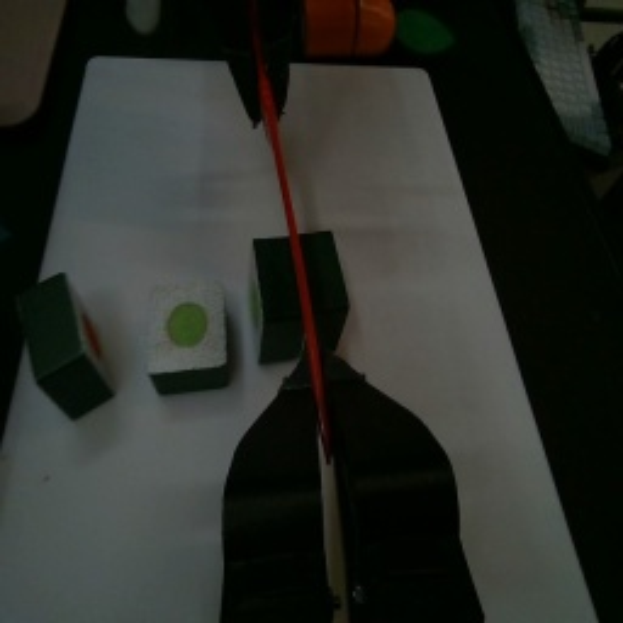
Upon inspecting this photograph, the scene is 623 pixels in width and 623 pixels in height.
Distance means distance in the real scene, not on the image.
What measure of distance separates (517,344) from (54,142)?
12.36 inches

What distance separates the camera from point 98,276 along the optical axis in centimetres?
21.5

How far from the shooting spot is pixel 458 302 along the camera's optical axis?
0.23 metres

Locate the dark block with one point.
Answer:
(300, 295)

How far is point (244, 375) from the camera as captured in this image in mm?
201

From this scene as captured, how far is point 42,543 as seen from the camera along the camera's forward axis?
16.4 cm

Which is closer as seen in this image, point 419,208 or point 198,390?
point 198,390

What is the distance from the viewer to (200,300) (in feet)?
0.62

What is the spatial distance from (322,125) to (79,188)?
168 millimetres

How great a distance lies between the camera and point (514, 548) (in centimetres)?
18.3

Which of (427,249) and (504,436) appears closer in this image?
(504,436)

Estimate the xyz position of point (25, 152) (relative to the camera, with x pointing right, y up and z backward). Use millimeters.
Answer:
(-188, 82, -244)

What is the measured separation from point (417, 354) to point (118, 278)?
176 mm

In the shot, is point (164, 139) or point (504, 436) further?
point (164, 139)

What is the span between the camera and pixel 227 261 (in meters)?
0.23

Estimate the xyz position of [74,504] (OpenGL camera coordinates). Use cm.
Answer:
(-10.9, -6.4, -17.1)

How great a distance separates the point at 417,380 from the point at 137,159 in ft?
0.69

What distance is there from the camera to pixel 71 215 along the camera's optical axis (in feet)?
0.75
